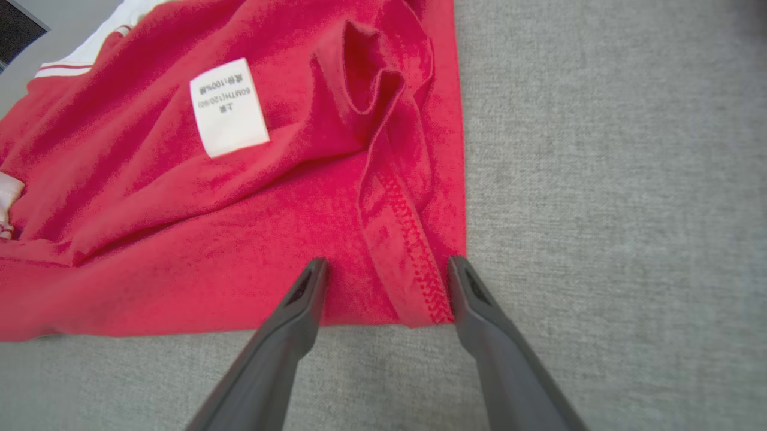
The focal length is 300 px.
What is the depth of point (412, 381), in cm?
9.5
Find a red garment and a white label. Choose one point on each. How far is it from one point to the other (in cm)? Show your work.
Red garment: at (169, 237), depth ≈ 12.4 cm
White label: at (225, 97), depth ≈ 11.3 cm
Gap across the image ≈ 6.2 cm
Depth gap = 12.4 − 11.3 = 1.1 cm
Straight-line distance = √(gap across the image² + depth gap²) = √(6.2² + 1.1²) = 6.3 cm
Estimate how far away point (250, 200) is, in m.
0.121
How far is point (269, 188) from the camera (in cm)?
12.0
